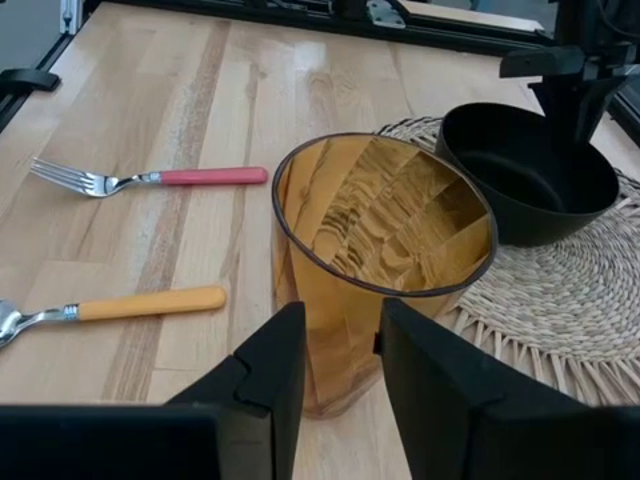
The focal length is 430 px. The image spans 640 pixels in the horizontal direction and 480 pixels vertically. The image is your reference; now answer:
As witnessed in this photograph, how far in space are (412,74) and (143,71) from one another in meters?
0.35

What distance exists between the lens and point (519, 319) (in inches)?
13.53

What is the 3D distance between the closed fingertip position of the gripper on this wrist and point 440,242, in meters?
0.11

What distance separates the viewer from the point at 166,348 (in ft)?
0.91

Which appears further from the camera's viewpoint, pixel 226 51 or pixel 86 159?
pixel 226 51

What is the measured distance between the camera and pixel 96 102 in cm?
43.5

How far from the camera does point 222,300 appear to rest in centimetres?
30.2

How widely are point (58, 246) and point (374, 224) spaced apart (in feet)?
0.79

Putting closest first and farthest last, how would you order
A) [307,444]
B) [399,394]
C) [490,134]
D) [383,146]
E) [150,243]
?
[399,394] < [383,146] < [307,444] < [150,243] < [490,134]

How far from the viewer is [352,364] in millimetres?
190

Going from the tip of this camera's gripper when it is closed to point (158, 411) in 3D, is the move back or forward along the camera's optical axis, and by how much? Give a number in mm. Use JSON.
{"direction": "back", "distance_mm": 75}

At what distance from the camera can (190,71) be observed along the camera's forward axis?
1.654 ft

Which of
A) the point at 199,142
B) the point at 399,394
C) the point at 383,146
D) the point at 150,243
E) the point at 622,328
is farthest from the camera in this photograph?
the point at 199,142

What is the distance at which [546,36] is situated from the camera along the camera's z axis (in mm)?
731

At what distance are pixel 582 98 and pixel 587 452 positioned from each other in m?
0.43

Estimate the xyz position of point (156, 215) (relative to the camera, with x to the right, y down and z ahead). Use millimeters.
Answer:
(-136, -20, 349)

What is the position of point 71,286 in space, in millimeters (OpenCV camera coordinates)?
(-176, 32, 292)

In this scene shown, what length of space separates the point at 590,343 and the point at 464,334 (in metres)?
0.10

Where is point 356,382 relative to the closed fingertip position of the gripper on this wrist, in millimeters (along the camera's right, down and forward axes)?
(13, 50, 100)

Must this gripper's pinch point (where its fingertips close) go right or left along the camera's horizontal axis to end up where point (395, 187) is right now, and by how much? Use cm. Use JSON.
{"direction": "right", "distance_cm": 3.2}

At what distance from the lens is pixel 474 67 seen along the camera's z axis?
64.8 cm

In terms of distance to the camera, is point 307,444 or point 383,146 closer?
point 383,146

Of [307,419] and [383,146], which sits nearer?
[383,146]

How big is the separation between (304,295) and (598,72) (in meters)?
0.36

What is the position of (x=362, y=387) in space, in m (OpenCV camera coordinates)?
(0.021, 0.075, 0.219)

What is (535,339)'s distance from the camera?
33.4 cm

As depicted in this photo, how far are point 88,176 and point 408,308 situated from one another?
1.114 feet
